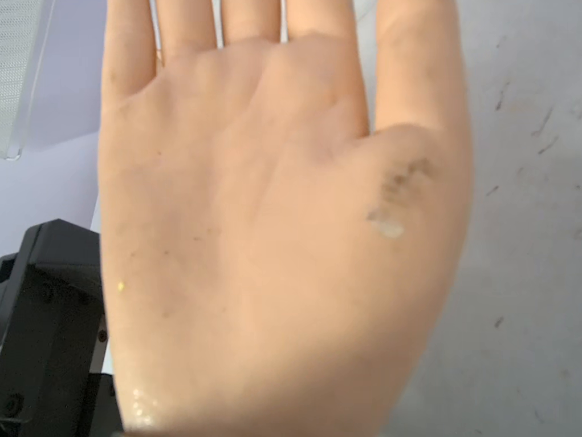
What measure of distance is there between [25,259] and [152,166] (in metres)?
0.098

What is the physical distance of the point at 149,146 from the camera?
0.082 m

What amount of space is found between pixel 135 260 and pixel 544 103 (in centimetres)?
12.6

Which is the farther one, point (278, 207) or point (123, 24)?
point (123, 24)

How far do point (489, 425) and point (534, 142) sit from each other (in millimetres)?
79

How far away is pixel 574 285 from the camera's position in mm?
112

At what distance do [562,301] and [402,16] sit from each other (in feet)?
0.269

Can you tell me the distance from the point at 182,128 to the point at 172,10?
0.037 m

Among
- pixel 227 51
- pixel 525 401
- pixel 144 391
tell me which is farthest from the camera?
pixel 525 401

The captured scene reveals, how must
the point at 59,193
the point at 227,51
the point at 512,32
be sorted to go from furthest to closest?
the point at 59,193 → the point at 512,32 → the point at 227,51

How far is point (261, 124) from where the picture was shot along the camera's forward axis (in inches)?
3.03

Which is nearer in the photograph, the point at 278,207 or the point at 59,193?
the point at 278,207

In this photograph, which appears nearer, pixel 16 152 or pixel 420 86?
pixel 420 86

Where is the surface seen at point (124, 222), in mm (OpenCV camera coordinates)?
(-35, 1, 75)

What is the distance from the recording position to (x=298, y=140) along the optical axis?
0.242 feet

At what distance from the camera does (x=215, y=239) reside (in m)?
0.071

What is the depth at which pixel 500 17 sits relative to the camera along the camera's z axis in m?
0.146

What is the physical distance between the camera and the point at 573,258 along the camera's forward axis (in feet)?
0.373

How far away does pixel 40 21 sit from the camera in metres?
0.479

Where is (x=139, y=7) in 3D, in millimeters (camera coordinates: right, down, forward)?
(-41, -52, 101)

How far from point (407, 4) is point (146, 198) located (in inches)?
2.56

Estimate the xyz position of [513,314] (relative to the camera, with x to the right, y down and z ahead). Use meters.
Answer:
(0.063, 0.026, 0.120)

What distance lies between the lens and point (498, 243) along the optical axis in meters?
0.128
